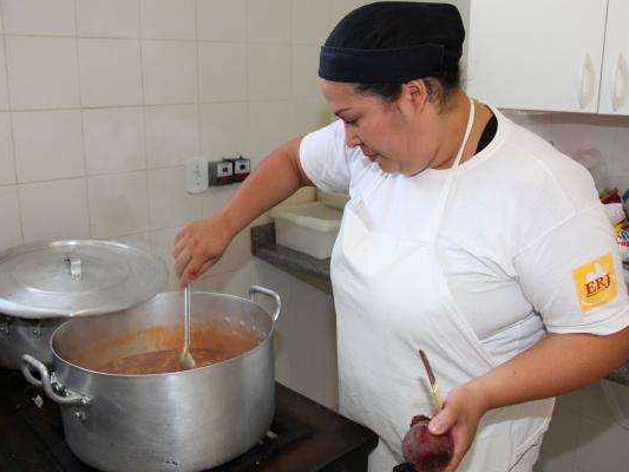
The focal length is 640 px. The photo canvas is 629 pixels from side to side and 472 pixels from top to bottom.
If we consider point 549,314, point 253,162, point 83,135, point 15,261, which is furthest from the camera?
point 253,162

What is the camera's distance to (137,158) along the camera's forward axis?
1.66 m

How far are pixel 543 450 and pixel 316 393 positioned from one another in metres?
0.79

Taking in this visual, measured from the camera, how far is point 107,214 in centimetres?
163

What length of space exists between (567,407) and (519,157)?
4.73 ft

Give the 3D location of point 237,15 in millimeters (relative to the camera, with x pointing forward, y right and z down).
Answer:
(1789, -214, -613)

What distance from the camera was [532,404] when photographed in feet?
3.69

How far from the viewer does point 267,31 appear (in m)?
1.87

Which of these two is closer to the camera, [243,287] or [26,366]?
[26,366]

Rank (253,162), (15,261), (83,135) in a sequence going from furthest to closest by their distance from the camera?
(253,162) → (83,135) → (15,261)

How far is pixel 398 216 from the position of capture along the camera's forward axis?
1.06 metres

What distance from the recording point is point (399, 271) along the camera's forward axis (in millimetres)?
1021

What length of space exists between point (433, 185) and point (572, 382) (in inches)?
13.8

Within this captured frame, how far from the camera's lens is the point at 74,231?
5.18 feet

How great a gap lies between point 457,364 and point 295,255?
0.95 meters

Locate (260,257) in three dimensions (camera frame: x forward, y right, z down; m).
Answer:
(2.00, -0.17, 0.07)

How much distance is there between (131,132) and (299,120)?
58 cm

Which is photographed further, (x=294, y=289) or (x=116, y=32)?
(x=294, y=289)

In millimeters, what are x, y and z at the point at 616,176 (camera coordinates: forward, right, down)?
(1962, 912, -180)

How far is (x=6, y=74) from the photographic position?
1401 mm

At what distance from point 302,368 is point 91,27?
1.30 meters

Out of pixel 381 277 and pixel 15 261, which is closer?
pixel 381 277

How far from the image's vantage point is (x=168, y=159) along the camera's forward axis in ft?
5.65
